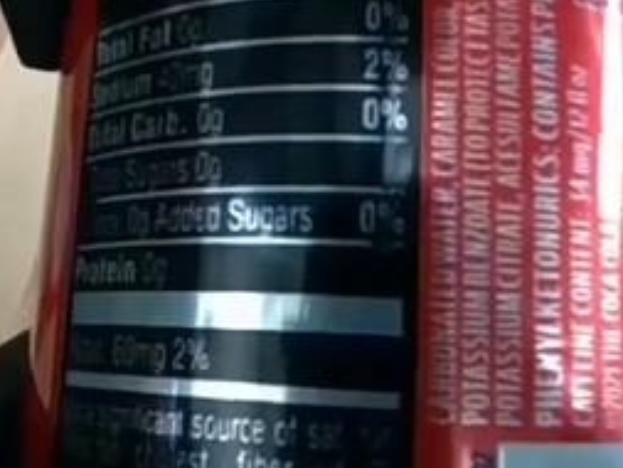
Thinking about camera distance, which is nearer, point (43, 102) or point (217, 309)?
point (217, 309)

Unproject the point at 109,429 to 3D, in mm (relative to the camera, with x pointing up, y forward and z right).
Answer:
(-16, 66, -17)

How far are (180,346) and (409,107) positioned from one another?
2.6cm

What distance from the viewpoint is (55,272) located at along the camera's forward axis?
74 mm

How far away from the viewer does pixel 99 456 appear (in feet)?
0.21

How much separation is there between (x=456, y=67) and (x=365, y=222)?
0.01m

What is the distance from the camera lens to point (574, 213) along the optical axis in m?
0.06

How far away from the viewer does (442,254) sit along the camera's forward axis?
0.200 ft

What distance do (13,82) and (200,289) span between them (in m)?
0.33

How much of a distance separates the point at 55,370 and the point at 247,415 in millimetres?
21

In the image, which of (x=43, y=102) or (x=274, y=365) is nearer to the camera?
(x=274, y=365)

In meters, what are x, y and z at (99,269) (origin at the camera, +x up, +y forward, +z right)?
(-0.003, 0.069, -0.018)

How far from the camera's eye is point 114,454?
0.213 feet

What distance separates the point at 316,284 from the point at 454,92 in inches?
0.72

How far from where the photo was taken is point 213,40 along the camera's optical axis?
0.215ft

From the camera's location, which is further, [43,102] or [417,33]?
[43,102]

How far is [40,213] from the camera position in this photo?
339mm

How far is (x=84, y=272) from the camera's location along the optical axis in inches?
2.75

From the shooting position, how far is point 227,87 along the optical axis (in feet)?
0.21

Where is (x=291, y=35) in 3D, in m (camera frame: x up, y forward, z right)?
(0.016, 0.064, -0.002)
